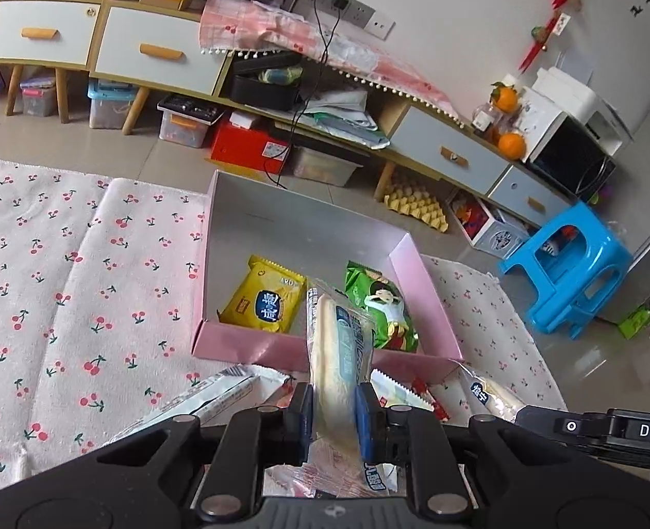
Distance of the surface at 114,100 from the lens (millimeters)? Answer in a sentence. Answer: From where the picture was taken, the surface at 114,100 is about 928 mm away.
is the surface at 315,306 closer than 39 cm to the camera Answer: yep
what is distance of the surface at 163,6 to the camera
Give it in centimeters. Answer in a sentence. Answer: The surface at 163,6 lies at roughly 75.4 cm from the camera.
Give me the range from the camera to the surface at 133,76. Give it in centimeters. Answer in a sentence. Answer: The surface at 133,76 has a depth from the camera of 86.1 cm.
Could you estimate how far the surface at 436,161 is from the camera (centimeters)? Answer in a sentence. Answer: The distance between the lens and the surface at 436,161 is 121.4 cm.
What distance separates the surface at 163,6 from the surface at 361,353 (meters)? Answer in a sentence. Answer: Taking depth into account, the surface at 163,6 and the surface at 361,353 are 1.023 m apart.
